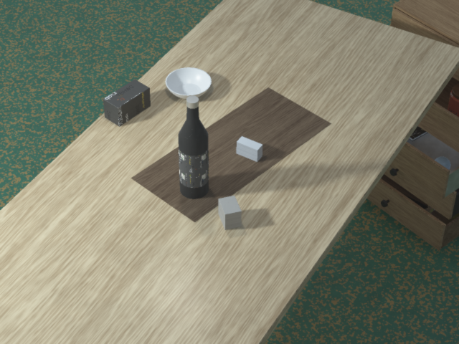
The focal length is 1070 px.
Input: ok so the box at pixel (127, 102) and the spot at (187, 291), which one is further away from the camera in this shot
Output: The box at pixel (127, 102).
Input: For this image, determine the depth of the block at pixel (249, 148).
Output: 2.89 m.
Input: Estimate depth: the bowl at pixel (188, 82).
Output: 3.15 m.
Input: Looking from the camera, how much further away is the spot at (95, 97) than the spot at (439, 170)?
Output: 0.89 m.
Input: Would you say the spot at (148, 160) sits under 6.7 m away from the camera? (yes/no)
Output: Yes.
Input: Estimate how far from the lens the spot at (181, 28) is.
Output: 4.69 m.
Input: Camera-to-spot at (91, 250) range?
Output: 2.65 m.
